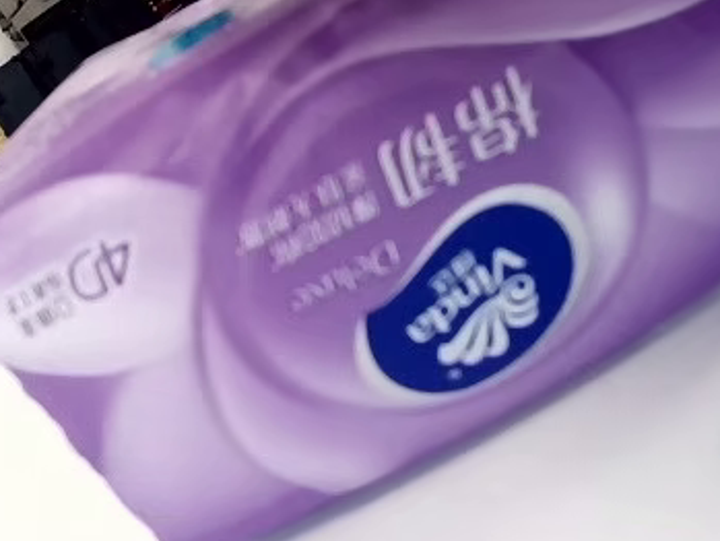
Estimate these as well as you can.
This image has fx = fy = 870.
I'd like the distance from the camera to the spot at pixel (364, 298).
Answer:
roughly 11.4 cm
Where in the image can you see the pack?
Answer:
(434, 244)
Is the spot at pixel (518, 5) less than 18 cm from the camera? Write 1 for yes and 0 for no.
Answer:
1
